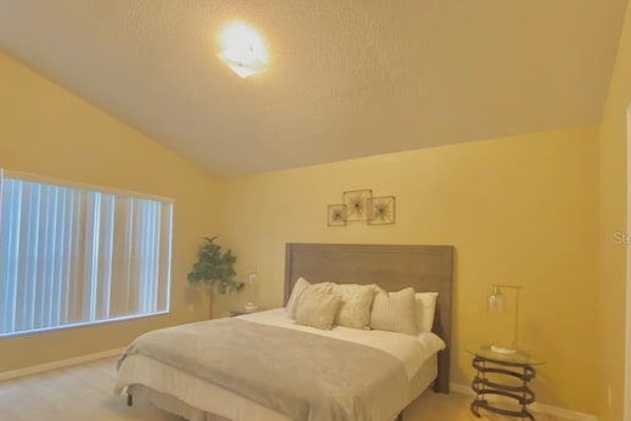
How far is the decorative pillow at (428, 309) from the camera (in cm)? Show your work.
Edges: (427, 292), (428, 332)
Physical span ≈ 37.5 cm
Span in pixels = sqrt((428 - 427)^2 + (332 - 292)^2) = 40 px
Focal length ≈ 350 px
Depth = focal length * physical span / span in pixels = 350 * 37.5 / 40 = 328.1 cm
